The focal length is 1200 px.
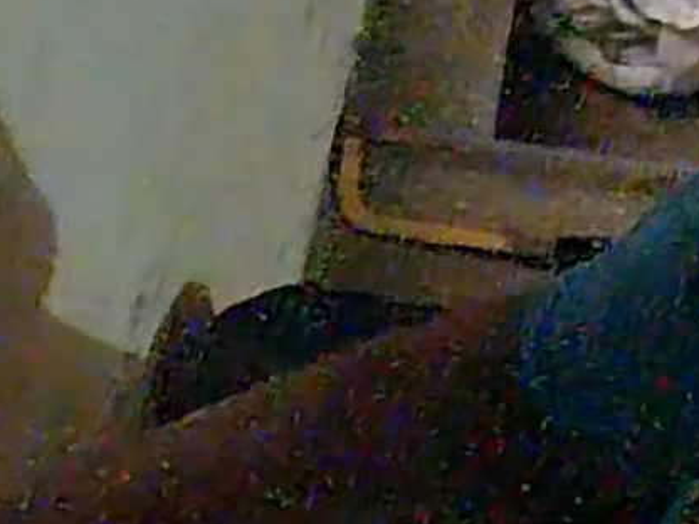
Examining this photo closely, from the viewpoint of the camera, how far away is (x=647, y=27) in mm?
1203

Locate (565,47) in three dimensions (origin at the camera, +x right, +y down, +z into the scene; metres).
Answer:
(0.223, -0.222, 1.221)

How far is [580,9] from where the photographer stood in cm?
121.3

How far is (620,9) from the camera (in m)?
1.21

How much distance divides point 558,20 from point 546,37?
2.1cm

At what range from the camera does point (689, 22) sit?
1.18 m

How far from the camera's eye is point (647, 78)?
1210mm

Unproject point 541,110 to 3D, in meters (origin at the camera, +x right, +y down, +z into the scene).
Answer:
(0.200, -0.159, 1.233)

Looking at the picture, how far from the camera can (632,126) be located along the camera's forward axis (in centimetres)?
121.6

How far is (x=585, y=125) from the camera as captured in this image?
1.22 m

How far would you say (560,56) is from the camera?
4.004 feet

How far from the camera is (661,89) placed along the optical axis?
1.21 meters

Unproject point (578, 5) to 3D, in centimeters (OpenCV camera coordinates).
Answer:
(23.5, -26.4, 121.2)
